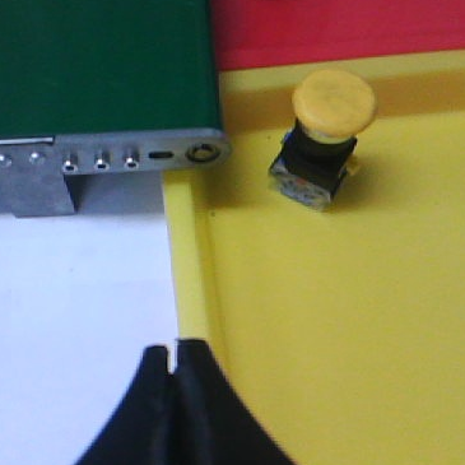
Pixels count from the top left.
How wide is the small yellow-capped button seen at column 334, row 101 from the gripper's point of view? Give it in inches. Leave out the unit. 1.4
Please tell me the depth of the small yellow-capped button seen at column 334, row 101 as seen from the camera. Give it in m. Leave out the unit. 0.280
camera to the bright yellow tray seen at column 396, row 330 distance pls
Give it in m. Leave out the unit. 0.310
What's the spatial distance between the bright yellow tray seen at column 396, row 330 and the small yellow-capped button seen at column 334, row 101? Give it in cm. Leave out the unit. 11.7
